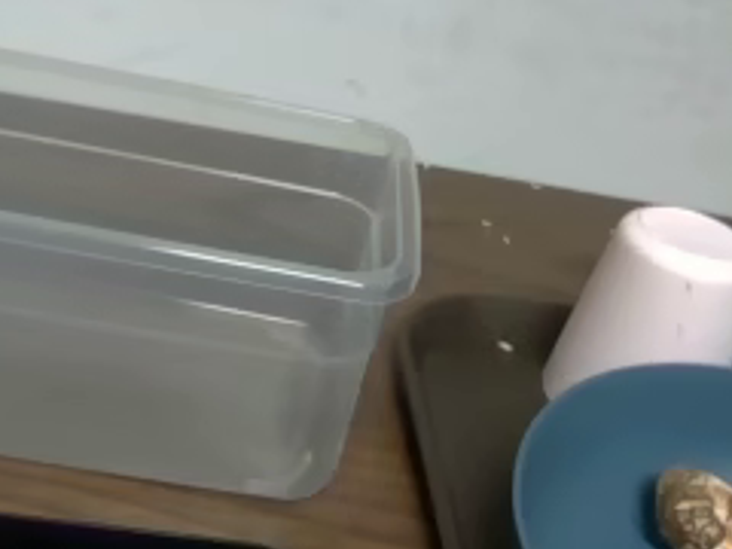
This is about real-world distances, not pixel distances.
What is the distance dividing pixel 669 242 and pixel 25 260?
236 mm

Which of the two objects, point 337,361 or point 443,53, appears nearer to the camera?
point 337,361

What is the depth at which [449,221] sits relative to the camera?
56.6 centimetres

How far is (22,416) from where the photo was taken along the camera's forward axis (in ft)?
1.071

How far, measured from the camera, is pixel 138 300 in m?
0.297

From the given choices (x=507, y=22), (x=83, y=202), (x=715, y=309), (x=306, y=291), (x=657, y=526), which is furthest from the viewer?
(x=507, y=22)

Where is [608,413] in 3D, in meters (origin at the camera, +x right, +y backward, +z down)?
(0.087, -0.359, 0.050)

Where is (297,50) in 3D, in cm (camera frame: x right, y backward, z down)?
(-4.1, -58.7, -13.2)

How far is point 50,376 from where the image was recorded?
31.6 cm

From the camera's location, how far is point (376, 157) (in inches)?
15.30

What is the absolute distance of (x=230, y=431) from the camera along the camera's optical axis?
327mm

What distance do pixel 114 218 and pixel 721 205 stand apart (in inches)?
15.92

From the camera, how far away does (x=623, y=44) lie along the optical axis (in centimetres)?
58.9

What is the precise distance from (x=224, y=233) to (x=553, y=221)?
245mm

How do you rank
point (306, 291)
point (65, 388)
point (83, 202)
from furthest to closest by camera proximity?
point (83, 202) → point (65, 388) → point (306, 291)

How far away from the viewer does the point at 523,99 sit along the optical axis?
1.987 feet

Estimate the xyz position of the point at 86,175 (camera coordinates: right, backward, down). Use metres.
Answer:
(-0.118, -0.417, -0.042)

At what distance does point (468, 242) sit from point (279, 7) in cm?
17.5

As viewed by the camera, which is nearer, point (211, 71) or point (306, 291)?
point (306, 291)

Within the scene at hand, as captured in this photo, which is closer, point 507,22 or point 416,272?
point 416,272

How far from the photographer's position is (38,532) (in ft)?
0.855

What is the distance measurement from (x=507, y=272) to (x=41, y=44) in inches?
11.97

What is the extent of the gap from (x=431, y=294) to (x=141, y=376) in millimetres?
205
